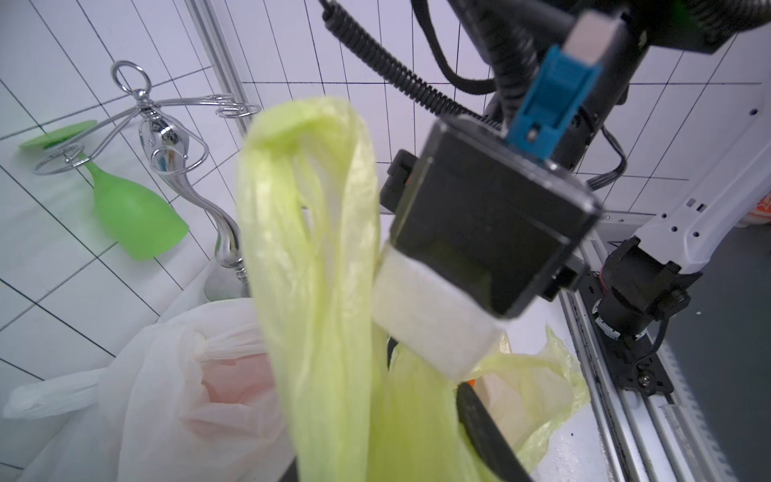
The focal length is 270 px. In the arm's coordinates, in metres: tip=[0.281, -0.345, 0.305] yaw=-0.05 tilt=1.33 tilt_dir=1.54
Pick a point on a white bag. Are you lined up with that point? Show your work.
White bag: at (191, 417)
Going straight down, the gripper lands at: (399, 394)
Offset right in the image ≈ -0.224 m
Offset up in the image ≈ 0.058 m (measured in the arm's xy plane; from this camera angle, the point appears below the landing spot)
Image right, in the arm's axes = (cos(yaw), sin(yaw)) = (cos(-0.05), sin(-0.05)) = (0.999, -0.050)
Image up, in the arm's axes = (-sin(yaw), cos(yaw)) = (0.050, 0.999)
Move = offset right · image right + offset up · image up = -0.224 · (0.999, -0.050) + 0.058 · (0.050, 0.999) = (-0.221, 0.069) m
Target = tip + move = (0.281, -0.345) + (-0.221, 0.069) = (0.060, -0.276) m
Distance to move = √((-0.221)² + 0.069²) = 0.232 m
Lined up (within 0.02 m)? 0.232 ≥ 0.02, so no
